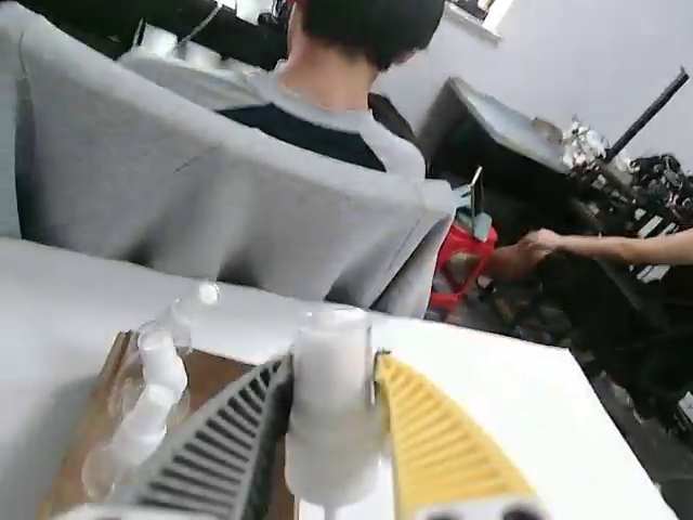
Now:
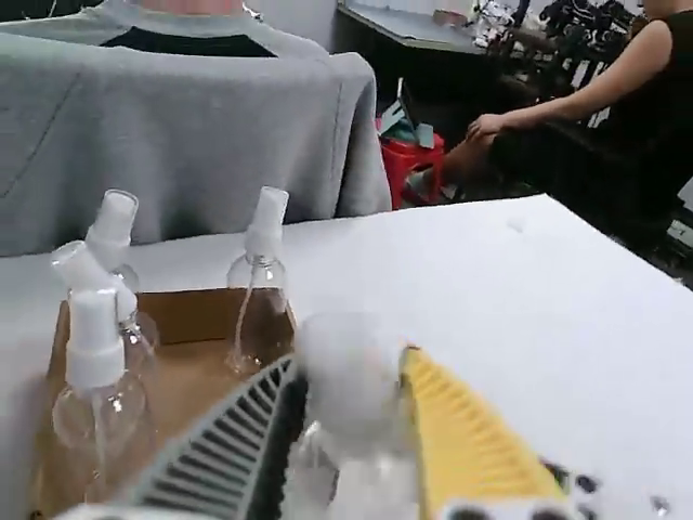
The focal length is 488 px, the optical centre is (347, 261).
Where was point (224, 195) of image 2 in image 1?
[286, 266]
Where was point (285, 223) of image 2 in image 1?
[327, 300]
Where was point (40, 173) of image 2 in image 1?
[146, 204]
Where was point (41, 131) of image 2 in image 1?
[163, 175]
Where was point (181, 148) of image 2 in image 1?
[267, 221]
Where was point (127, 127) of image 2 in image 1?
[232, 194]
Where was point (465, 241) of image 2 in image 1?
[479, 380]
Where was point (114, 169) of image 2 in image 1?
[205, 222]
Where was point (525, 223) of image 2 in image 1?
[540, 382]
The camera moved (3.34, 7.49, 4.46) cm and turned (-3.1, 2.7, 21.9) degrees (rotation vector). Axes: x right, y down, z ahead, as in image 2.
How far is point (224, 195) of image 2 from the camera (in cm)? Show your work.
In image 1: (286, 266)
Lens distortion: small
With the camera's turn undone = (286, 266) rotated by (3.1, -2.7, -21.9) degrees = (264, 267)
Shift in y = 267 - 195 = 72 px
Pixels from centre = 267 - 261 = 6 px
Depth = (focal length * move down - pixels from centre * move ahead) / shift = (488 * 7.49 - 6 * 4.46) / 72 = (3655.12 - 26.76) / 72 = 3628.36 / 72 = 50.4 cm
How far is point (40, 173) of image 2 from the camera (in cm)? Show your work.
In image 1: (146, 204)
Lens distortion: small
With the camera's turn undone = (146, 204) rotated by (3.1, -2.7, -21.9) degrees = (106, 262)
Shift in y = 262 - 173 = 89 px
Pixels from centre = 262 - 261 = 1 px
Depth = (focal length * move down - pixels from centre * move ahead) / shift = (488 * 7.49 - 1 * 4.46) / 89 = (3655.12 - 4.46) / 89 = 3650.66 / 89 = 41.0 cm
